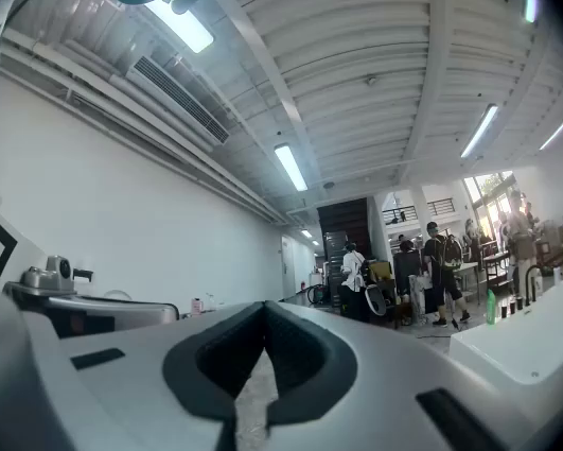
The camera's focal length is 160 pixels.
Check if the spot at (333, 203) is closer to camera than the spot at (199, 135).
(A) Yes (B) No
B
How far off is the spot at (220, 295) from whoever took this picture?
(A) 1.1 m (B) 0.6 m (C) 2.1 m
C
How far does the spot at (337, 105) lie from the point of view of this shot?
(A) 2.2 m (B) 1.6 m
B
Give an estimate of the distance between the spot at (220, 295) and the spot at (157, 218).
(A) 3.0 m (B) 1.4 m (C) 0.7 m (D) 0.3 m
B
